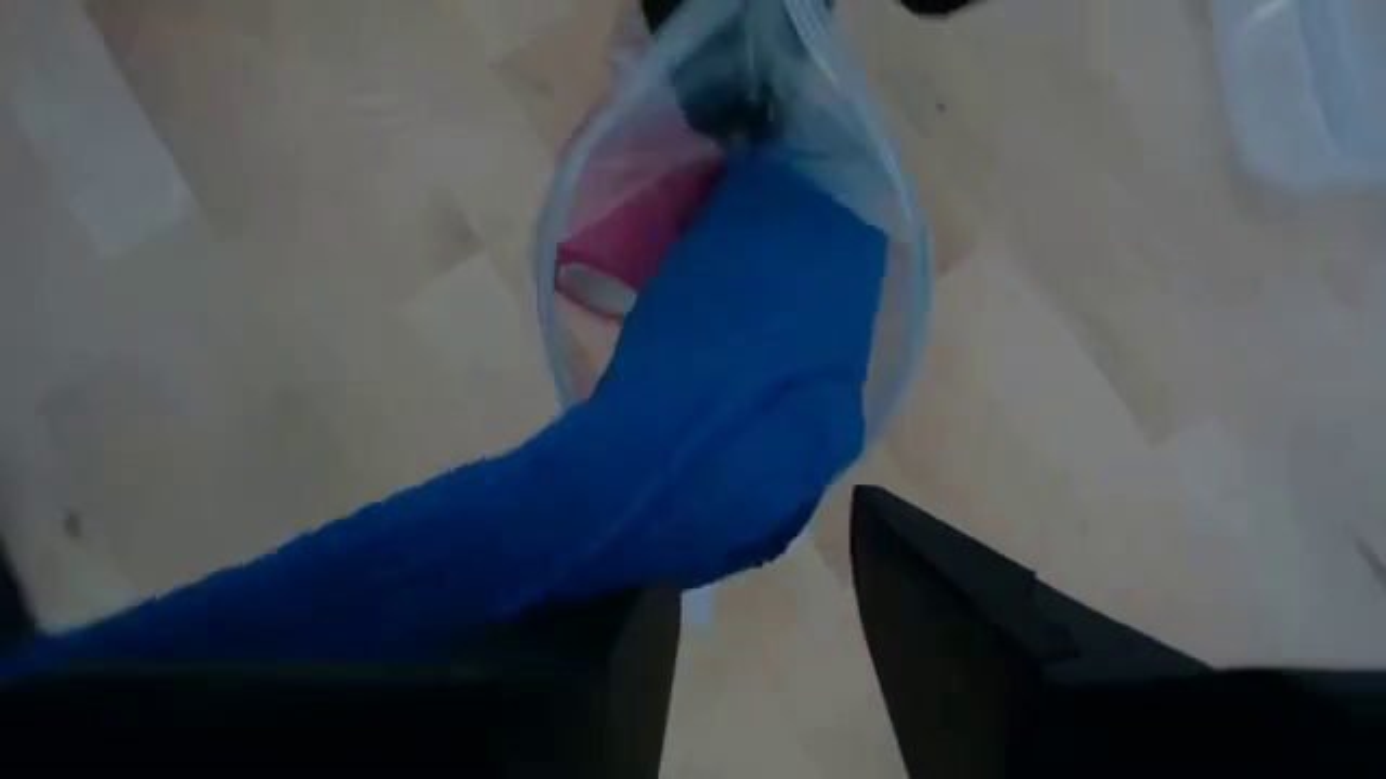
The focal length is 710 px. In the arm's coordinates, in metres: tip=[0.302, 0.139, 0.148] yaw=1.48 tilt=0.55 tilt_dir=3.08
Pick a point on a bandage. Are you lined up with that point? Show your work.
Bandage: pixel (694, 453)
Spot straight below the gripper: (769, 512)
Gap right in the picture: about -0.012 m
Gap up in the picture: about 0.007 m
Picture right, in the arm's axes = (cos(yaw), sin(yaw)) = (cos(1.48), sin(1.48)) = (0.091, 0.996)
Picture up, in the arm's axes = (-sin(yaw), cos(yaw)) = (-0.996, 0.091)
Move = gap right * picture right + gap up * picture up = -0.012 * (0.091, 0.996) + 0.007 * (-0.996, 0.091) = (-0.008, -0.011) m
Target = tip + move = (0.302, 0.139) + (-0.008, -0.011) = (0.294, 0.128) m
Length of the move = sqrt((-0.008)^2 + (-0.011)^2) = 0.014 m
Lined up (within 0.02 m)? 0.014 < 0.02, so yes
